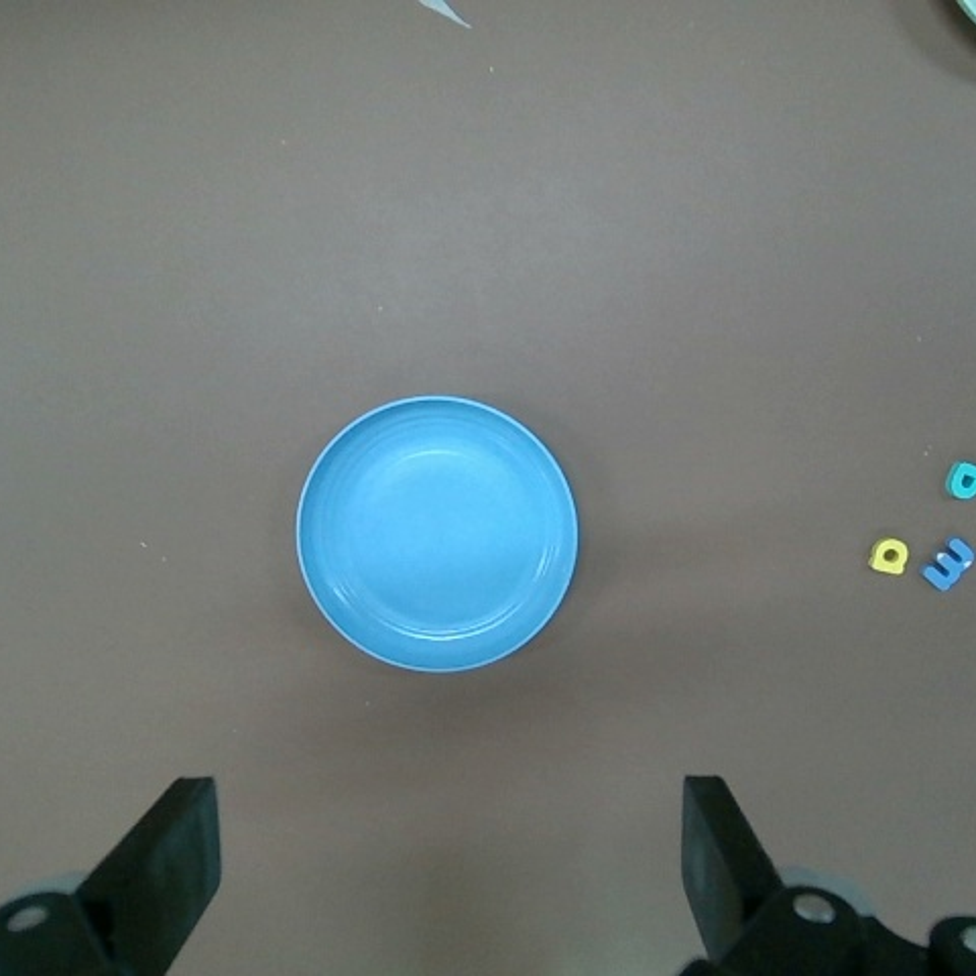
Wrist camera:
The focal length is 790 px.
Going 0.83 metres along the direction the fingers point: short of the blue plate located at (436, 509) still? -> No
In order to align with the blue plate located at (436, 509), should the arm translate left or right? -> Left
